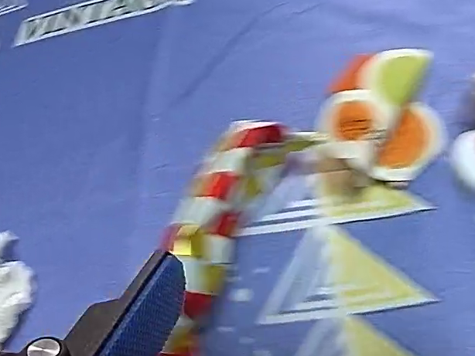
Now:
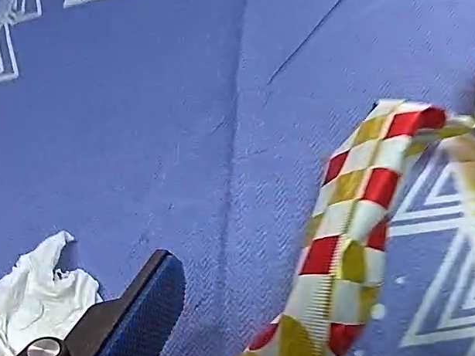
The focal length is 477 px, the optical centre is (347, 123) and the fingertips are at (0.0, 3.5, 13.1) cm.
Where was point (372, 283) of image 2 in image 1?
[215, 263]
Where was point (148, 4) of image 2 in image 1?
[82, 43]
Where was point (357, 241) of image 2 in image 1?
[199, 229]
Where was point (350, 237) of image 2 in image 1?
[193, 225]
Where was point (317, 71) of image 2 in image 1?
[213, 98]
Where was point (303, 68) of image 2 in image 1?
[202, 96]
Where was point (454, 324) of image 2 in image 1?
[301, 308]
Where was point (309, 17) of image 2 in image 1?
[210, 52]
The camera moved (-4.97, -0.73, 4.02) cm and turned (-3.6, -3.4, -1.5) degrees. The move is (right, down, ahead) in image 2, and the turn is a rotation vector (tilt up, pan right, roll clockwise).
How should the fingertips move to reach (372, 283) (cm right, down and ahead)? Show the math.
Match in image 1: (215, 263)
Lens distortion: too large to triangulate
Depth: about 14.2 cm
Right of the camera: about 0.8 cm
Down from the camera: about 5.0 cm
From the fingertips = (right, down, depth) - fingertips = (0.8, 5.0, 14.2) - (0.0, 3.5, 13.1) = (0.8, 1.5, 1.1) cm
Would the fingertips close on that exact spot? maybe
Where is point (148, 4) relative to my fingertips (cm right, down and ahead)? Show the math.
Match in image 1: (82, 43)
Lens distortion: too large to triangulate
Depth: about 29.1 cm
Right of the camera: about -13.3 cm
Down from the camera: about -8.0 cm
From the fingertips = (right, down, depth) - fingertips = (-13.3, -8.0, 29.1) - (0.0, 3.5, 13.1) = (-13.3, -11.5, 16.0) cm
Would the fingertips close on that exact spot? no
